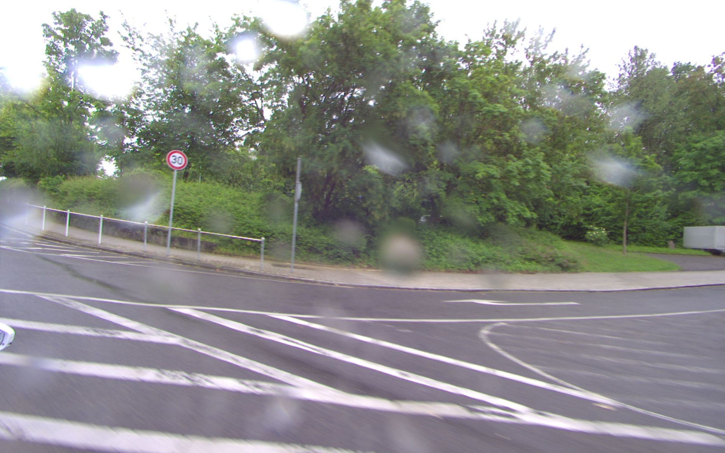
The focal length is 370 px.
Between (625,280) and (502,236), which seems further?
(502,236)

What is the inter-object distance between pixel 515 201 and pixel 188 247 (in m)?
20.1

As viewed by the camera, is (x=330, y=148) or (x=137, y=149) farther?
(x=137, y=149)

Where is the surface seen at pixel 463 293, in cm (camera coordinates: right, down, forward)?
(318, 175, 1193)

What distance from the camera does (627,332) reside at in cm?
816

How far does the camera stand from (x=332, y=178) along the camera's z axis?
14.8m

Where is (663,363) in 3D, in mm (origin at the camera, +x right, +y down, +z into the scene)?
(4976, 2026, 6199)

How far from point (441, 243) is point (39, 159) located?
80.7 feet

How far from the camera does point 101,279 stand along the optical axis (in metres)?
7.73

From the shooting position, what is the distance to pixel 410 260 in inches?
704

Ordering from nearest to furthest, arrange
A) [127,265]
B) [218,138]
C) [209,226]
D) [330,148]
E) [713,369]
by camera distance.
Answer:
[713,369], [127,265], [330,148], [209,226], [218,138]

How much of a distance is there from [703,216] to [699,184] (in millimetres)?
3399

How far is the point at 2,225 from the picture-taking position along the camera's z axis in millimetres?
16619

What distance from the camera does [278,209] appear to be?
16.9 m

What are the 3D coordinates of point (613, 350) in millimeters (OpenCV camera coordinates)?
(4463, 1969, 6676)

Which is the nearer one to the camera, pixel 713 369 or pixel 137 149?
pixel 713 369

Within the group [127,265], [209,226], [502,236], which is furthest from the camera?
[502,236]

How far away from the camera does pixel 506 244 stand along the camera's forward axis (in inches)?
875

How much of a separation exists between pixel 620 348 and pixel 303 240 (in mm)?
11184

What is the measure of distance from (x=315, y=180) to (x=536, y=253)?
45.6 ft

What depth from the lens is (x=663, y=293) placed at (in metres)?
15.7

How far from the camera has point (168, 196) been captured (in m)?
16.1

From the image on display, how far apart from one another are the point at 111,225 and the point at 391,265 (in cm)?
1214
